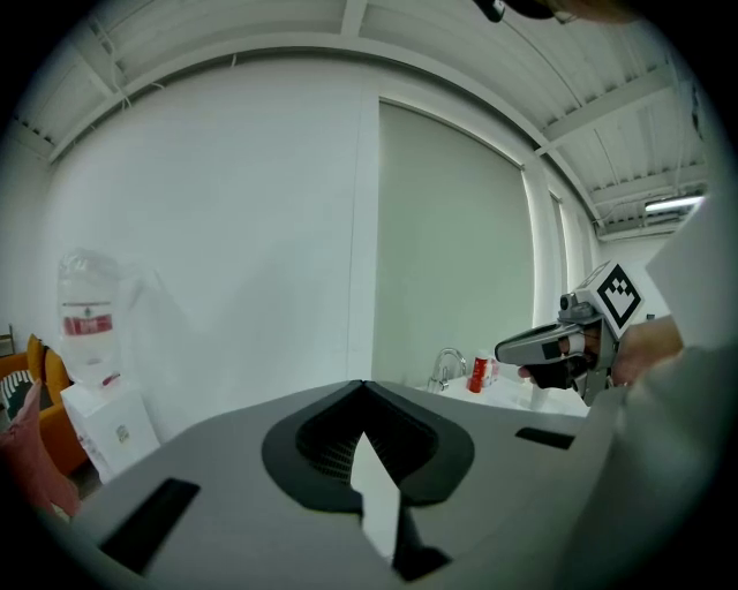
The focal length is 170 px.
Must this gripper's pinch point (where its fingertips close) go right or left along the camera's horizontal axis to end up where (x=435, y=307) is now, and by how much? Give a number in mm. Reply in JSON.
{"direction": "right", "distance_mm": 344}

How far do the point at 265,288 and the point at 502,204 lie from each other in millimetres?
1608

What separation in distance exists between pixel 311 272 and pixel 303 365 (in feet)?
1.094

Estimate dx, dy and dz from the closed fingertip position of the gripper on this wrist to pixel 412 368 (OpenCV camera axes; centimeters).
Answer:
(22.2, 32.3, 74.1)

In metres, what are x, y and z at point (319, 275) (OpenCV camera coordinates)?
(-0.167, -0.069, 0.589)

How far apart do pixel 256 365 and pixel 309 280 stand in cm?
36.4

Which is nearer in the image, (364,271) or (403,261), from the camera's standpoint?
(364,271)

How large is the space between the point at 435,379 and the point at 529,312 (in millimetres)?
1217

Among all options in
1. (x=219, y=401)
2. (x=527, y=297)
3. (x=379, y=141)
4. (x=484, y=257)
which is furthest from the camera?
(x=527, y=297)

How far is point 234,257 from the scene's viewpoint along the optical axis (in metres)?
0.514

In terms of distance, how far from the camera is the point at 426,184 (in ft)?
2.804

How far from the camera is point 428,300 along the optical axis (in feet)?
2.833

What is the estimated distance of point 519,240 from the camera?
3.614ft

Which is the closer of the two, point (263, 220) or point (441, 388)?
point (263, 220)

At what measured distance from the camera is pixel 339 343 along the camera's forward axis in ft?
1.995

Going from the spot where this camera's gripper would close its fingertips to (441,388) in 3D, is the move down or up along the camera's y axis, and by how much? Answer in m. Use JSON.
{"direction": "down", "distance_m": 0.339}

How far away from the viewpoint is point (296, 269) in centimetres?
57.0

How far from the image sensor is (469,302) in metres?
0.944

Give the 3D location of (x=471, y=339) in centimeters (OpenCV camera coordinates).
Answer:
(62.8, 26.5, 95.4)

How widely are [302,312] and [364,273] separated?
26.1 cm

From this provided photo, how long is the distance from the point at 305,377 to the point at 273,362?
0.405 ft

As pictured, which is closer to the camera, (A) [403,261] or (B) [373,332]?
(B) [373,332]

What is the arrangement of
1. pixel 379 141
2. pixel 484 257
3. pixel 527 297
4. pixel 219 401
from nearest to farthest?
pixel 219 401, pixel 379 141, pixel 484 257, pixel 527 297

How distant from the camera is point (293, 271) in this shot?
22.32 inches

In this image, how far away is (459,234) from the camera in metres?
0.917

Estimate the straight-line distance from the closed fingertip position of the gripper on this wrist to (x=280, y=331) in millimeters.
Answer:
548

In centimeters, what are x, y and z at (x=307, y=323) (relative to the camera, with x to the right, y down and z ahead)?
(-21.0, 9.5, 58.0)
